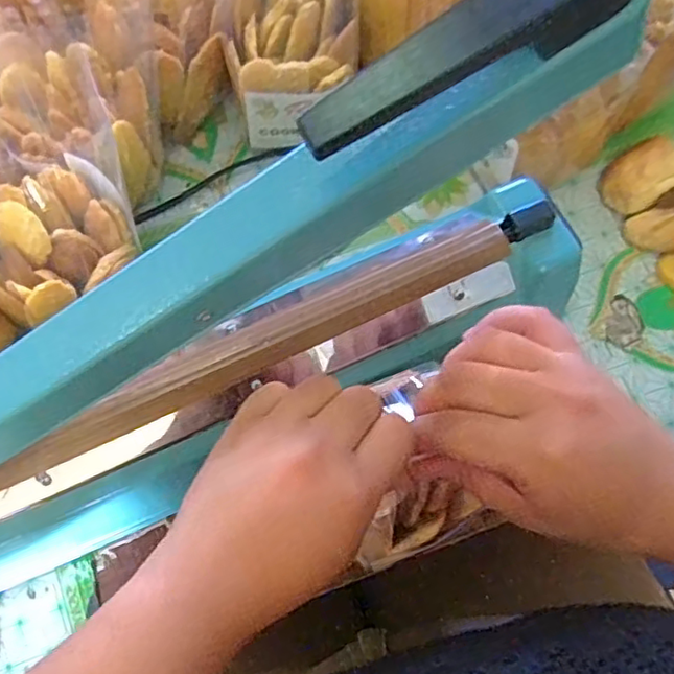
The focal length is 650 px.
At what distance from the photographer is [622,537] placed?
252mm

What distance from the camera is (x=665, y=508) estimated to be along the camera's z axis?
255 millimetres

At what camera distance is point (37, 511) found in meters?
0.326

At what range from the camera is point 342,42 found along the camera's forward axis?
0.438 meters

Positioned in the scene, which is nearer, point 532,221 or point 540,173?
point 532,221

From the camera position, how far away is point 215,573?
0.225 meters

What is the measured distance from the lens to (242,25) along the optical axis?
1.409 ft

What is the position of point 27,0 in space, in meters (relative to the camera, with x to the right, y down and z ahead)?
(-0.201, -0.214, 0.435)

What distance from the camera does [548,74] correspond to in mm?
242

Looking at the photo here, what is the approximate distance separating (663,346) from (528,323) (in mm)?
196

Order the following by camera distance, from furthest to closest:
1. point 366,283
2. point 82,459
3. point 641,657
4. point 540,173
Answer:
point 540,173 → point 366,283 → point 82,459 → point 641,657

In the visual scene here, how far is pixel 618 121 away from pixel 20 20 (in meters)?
0.388

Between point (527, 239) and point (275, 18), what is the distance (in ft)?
0.693

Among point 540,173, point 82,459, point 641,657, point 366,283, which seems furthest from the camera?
point 540,173

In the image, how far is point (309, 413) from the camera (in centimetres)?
25.3

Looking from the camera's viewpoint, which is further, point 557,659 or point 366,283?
point 366,283

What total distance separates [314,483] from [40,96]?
0.324m

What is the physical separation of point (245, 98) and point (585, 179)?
24.2 centimetres

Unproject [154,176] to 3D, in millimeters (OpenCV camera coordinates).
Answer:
(-127, -108, 454)

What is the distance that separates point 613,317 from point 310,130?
296 millimetres

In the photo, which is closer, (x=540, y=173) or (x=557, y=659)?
(x=557, y=659)

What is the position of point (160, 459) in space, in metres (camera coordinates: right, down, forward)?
(-0.099, 0.070, 0.351)

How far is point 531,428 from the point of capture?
0.245 meters
